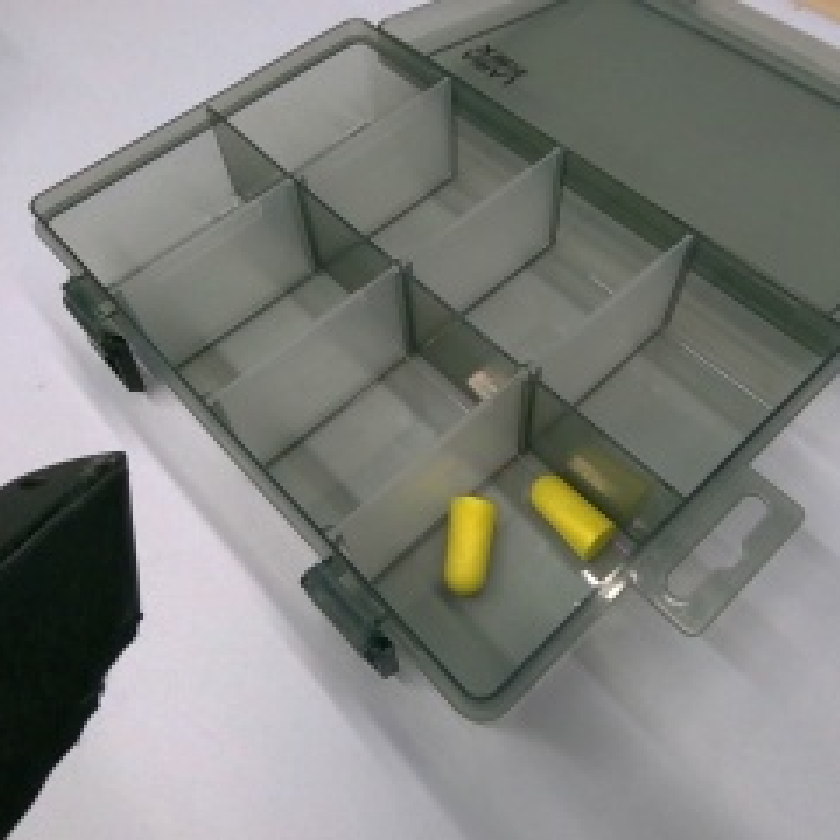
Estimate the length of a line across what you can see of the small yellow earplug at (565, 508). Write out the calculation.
Actual size: about 2.5 cm
Edge pixels: (538, 480), (604, 547)
Size in pixels = sqrt((604 - 538)^2 + (547 - 480)^2) = 94 px
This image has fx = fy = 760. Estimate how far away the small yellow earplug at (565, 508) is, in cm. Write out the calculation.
Distance = focal length * actual size / size in pixels = 760 * 2.5 / 94 = 20.2 cm
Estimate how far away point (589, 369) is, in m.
0.217
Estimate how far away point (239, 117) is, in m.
0.245
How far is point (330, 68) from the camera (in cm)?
25.6
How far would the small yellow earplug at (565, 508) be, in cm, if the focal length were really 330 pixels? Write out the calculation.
Distance = focal length * actual size / size in pixels = 330 * 2.5 / 94 = 8.8 cm
